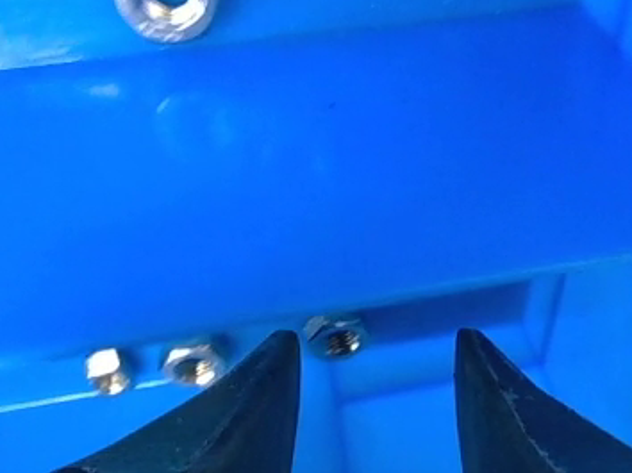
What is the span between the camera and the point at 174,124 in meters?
0.105

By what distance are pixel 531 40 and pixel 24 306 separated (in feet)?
0.276

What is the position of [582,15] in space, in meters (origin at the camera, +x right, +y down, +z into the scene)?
(0.045, -0.038, 0.115)

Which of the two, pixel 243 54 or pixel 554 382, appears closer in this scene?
pixel 243 54

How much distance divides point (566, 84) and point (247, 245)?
0.054 m

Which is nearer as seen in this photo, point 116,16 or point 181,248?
point 181,248

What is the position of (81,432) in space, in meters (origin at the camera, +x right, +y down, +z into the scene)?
(-0.055, 0.046, 0.169)

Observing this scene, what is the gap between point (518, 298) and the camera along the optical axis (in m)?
0.163

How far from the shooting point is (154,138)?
0.104m

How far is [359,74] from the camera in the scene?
0.109 metres

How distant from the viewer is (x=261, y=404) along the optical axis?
10.2 centimetres

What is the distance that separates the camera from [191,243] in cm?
8.9

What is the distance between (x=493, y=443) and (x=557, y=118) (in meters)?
0.047

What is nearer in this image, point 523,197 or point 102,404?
point 523,197

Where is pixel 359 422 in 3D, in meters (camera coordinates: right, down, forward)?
(0.010, 0.042, 0.157)

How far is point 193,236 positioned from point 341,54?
0.137ft

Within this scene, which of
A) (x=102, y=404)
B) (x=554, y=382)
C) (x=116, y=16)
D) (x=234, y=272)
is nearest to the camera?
(x=234, y=272)

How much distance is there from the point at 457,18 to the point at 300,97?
0.104 ft

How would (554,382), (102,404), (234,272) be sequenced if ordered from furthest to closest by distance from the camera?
(102,404) → (554,382) → (234,272)

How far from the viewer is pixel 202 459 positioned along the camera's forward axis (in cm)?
8.2

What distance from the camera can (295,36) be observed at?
0.377ft

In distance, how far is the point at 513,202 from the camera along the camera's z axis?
8.8cm

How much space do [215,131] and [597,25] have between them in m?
0.065
